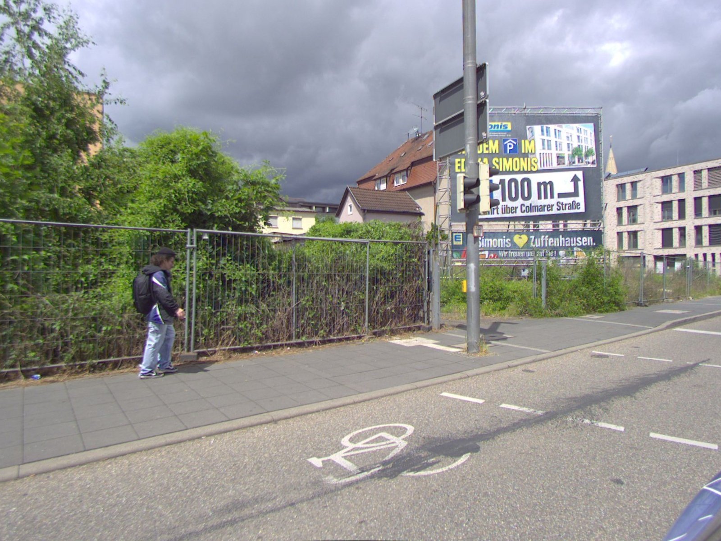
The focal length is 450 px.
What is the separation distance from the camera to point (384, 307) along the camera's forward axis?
30.7 ft

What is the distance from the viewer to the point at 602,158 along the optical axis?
1742 centimetres

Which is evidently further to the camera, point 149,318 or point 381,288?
point 381,288

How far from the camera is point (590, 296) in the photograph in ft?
47.5

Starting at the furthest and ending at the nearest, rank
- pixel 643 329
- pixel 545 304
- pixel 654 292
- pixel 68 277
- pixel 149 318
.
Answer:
pixel 654 292
pixel 545 304
pixel 643 329
pixel 68 277
pixel 149 318

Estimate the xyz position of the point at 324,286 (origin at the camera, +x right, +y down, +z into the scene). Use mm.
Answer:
(-684, 297, 8544)

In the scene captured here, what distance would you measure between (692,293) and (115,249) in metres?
24.1

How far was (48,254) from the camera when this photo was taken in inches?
295

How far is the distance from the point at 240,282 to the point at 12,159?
3.55 metres

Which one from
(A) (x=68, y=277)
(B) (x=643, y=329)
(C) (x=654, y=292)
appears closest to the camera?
(A) (x=68, y=277)

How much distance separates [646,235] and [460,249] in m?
55.4

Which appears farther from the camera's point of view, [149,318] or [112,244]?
[112,244]

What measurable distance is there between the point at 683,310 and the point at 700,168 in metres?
52.8

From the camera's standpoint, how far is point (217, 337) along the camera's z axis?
288 inches

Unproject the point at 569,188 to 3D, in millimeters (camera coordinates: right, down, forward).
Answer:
(8081, -3046, 17291)

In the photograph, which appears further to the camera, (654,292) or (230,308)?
(654,292)

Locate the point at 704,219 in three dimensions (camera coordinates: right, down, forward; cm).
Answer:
(4172, -592, 5441)

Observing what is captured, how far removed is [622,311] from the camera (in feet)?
46.0

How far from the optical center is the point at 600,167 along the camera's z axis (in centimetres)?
1743

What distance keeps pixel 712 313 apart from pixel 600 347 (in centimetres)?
865

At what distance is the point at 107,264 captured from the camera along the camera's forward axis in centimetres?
748

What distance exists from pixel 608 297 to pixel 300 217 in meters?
42.7

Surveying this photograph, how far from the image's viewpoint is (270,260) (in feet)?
27.5
